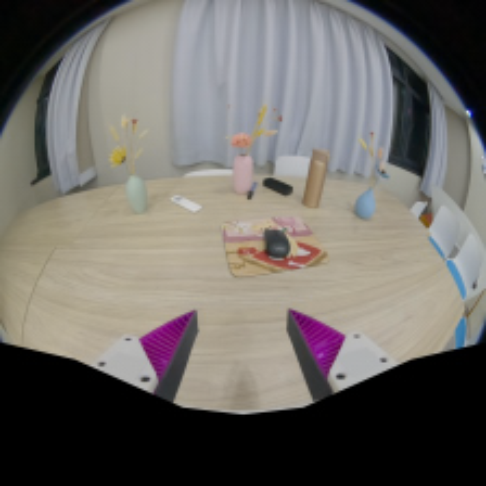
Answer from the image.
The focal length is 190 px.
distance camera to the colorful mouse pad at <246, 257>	0.45 m
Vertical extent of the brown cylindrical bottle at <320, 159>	0.21 m
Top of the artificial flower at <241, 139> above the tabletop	0.22 m
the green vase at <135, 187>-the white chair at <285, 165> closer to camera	the green vase
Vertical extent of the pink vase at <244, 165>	0.14 m
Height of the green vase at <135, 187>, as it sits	0.13 m
